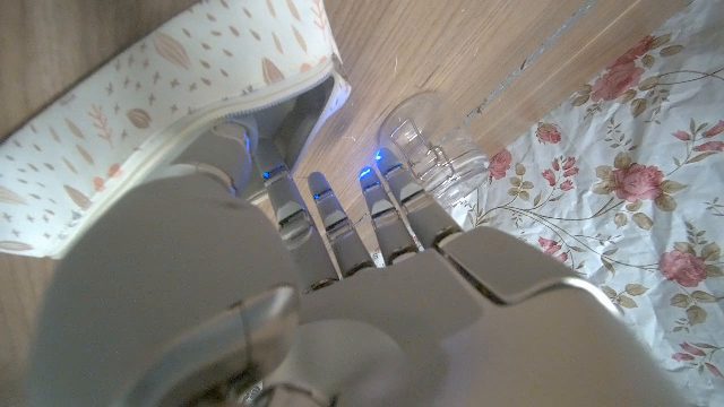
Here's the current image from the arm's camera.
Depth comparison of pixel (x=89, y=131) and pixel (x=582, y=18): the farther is pixel (x=582, y=18).
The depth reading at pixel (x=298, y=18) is 4.2 inches.
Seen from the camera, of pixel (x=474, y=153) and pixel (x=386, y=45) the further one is pixel (x=474, y=153).
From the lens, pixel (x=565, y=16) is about 9.6 inches away.
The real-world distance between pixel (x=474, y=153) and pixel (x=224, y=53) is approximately 7.4 inches.
